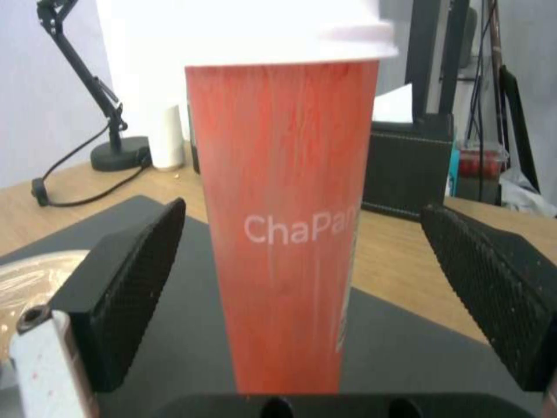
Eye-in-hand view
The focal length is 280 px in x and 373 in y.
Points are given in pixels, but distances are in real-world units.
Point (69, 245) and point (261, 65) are 16 inches apart.
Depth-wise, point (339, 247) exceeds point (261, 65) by 1 inch.
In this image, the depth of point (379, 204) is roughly 16 inches.
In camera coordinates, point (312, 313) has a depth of 4 inches.
